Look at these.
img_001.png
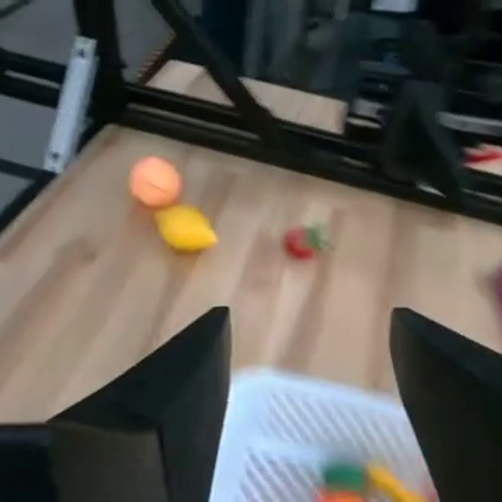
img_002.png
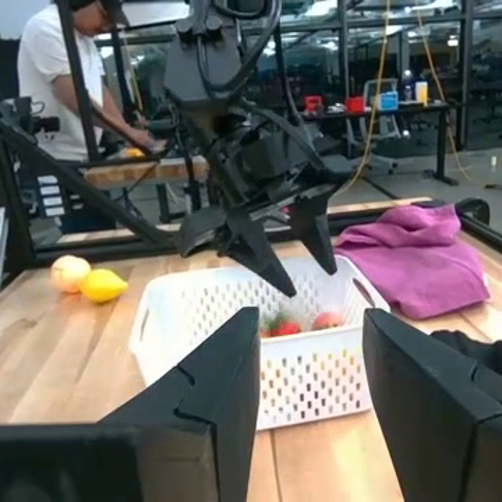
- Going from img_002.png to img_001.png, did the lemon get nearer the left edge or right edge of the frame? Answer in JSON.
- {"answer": "right edge"}
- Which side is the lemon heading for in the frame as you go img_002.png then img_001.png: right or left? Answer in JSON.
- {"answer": "right"}
